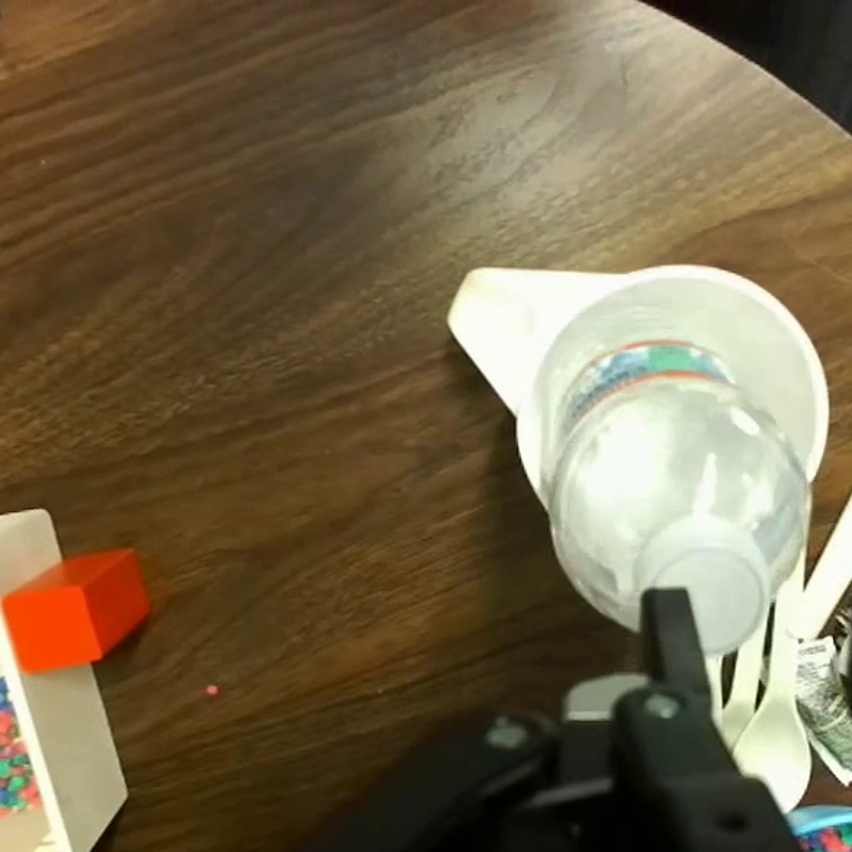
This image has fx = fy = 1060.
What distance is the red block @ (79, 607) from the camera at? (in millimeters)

Around 389 mm.

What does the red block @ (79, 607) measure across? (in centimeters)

Around 5.8 cm.

